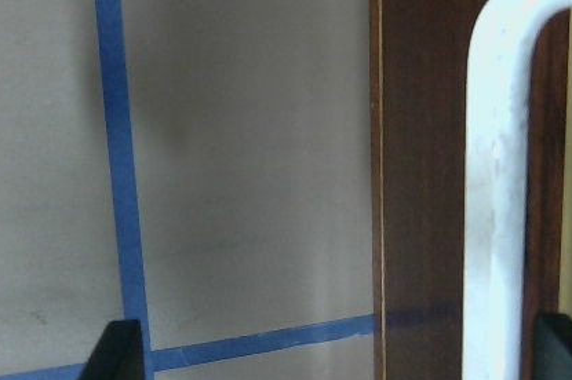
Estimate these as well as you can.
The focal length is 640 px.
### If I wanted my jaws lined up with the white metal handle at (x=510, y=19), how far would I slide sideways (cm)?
3.3 cm right

